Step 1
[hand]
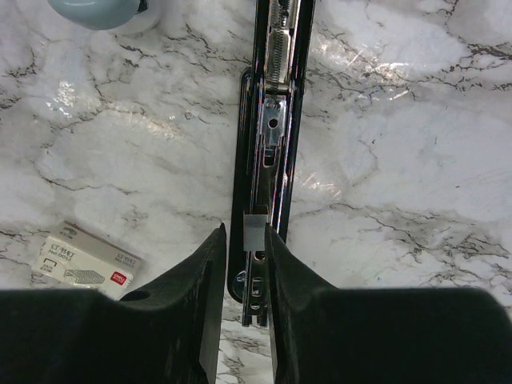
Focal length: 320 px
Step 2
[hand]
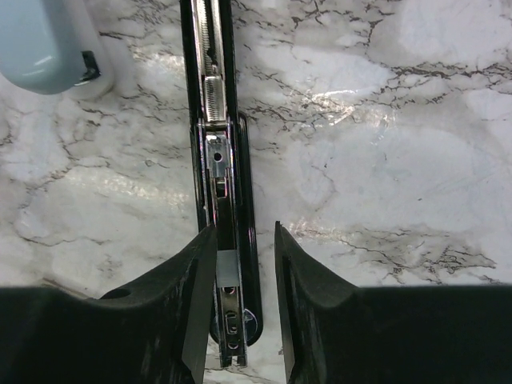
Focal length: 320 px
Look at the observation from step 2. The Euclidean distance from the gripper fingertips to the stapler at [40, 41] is 114 millimetres.
